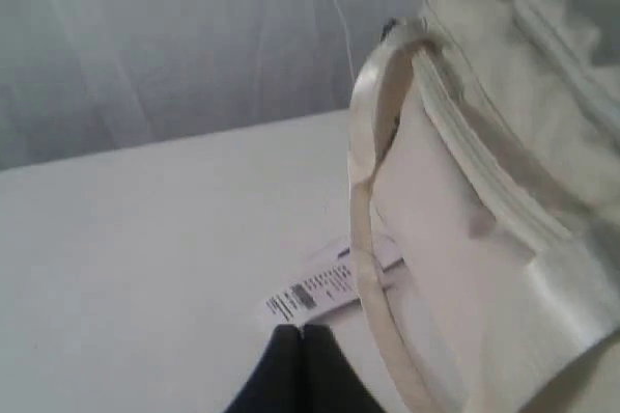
Q: Where in the image can you see the white barcode label?
A: [323, 281]
Q: Can the camera see the duffel bag right now? True or false?
A: True.
